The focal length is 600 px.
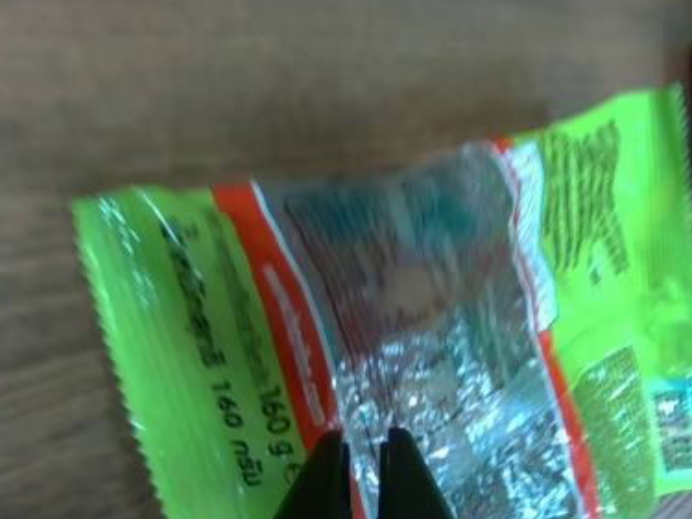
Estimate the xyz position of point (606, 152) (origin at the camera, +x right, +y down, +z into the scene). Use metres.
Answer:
(0.077, -0.032, 0.174)

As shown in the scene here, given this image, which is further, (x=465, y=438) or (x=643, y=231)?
(x=643, y=231)

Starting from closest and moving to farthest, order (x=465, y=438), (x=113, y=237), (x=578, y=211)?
(x=113, y=237), (x=465, y=438), (x=578, y=211)

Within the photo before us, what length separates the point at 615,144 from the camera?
175 mm

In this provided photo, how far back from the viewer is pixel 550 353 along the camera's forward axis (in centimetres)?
15.8

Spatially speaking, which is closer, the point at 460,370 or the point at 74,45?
the point at 74,45

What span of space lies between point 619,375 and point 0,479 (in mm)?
158

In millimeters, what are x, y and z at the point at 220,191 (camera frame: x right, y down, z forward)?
(-24, -13, 115)

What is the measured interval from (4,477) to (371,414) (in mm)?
65

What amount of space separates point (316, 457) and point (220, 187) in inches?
2.45

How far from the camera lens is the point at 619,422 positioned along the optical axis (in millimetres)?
174

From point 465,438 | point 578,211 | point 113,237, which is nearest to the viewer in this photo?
point 113,237

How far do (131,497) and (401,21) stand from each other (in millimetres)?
125

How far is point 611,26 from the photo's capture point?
212mm

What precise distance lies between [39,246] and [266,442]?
0.05 metres

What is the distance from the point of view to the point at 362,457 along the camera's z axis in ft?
0.39

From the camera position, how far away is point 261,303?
4.44 inches

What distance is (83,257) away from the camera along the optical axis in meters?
0.11

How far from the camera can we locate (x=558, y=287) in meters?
0.16

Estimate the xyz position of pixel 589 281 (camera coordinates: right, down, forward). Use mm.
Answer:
(71, 6, 171)

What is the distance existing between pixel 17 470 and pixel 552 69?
7.04 inches

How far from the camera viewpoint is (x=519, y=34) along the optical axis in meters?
0.18

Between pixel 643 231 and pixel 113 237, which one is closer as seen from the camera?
pixel 113 237
